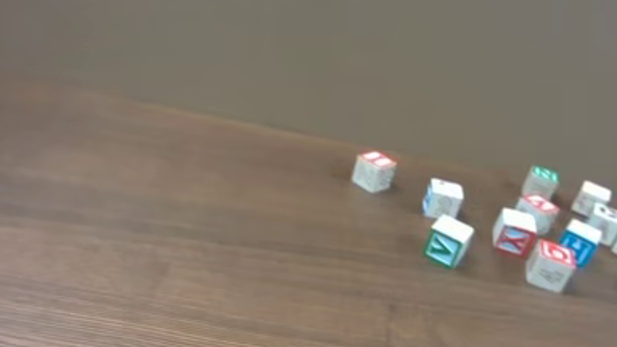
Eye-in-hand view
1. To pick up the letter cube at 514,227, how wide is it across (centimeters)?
3.8 centimeters
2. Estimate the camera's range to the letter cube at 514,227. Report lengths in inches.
18.9 inches
